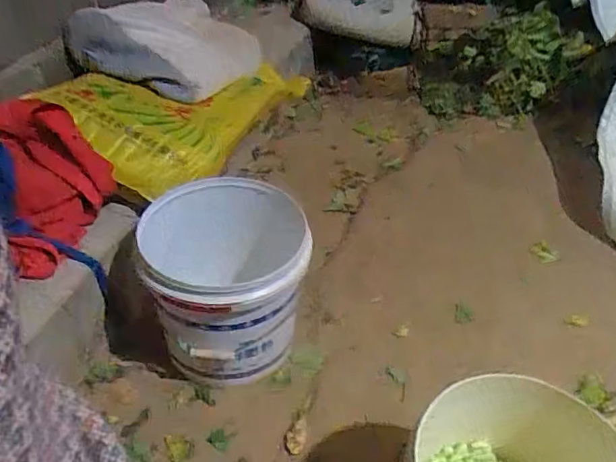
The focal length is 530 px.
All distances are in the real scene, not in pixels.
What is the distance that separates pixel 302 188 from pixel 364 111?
0.26m

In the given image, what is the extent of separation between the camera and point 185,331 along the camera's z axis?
77.4cm

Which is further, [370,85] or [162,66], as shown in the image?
[370,85]

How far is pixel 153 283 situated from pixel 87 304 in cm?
17.6

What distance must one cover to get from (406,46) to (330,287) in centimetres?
99.2

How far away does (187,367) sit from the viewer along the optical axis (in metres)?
0.83

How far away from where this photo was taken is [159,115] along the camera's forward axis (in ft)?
3.04

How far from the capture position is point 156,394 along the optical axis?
0.84 m

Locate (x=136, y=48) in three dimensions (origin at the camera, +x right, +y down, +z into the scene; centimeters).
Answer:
(-30.2, -32.2, 94.0)

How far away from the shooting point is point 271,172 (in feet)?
4.38

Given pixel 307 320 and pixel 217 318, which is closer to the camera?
pixel 217 318

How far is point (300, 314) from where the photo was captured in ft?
3.14

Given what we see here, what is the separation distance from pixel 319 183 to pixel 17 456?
1.23 m

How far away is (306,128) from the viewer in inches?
58.08

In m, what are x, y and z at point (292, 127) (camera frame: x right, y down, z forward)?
(-0.044, -0.287, 1.483)

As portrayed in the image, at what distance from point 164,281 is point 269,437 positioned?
0.29 m

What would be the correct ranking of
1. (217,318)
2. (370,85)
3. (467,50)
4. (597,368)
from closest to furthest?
(217,318), (597,368), (370,85), (467,50)

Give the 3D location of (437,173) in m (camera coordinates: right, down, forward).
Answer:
(0.318, -0.142, 1.317)

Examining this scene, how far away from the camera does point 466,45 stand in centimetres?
176.7

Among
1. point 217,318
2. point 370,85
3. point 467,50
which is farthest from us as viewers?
point 467,50

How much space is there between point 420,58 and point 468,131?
444mm

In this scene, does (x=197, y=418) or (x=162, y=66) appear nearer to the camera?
(x=197, y=418)

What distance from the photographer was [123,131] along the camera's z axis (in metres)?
0.88
